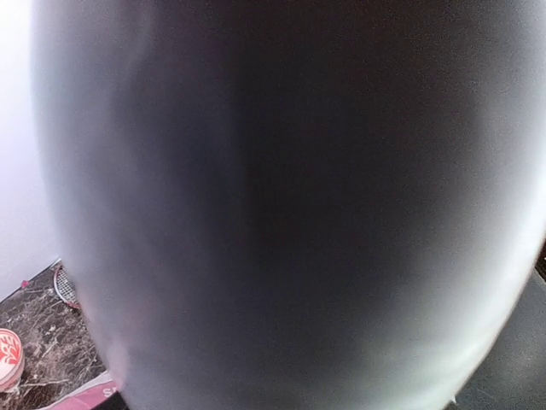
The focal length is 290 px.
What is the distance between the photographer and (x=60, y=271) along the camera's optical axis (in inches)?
21.21

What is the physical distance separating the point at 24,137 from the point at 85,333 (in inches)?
17.06

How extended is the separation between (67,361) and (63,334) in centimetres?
6.5

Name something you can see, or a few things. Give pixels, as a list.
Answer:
- tube (273, 205)

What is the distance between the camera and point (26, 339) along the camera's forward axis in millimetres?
350

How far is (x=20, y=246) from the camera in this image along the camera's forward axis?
1.607 ft

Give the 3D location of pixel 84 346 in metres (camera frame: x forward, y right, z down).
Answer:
(0.375, -0.293, 0.226)

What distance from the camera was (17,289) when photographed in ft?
1.55

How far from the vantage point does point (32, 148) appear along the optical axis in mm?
503

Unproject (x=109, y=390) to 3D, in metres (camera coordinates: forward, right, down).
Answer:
(0.299, -0.209, 0.246)

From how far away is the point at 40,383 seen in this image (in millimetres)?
287

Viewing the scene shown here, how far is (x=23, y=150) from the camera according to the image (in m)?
0.48

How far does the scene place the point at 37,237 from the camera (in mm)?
541
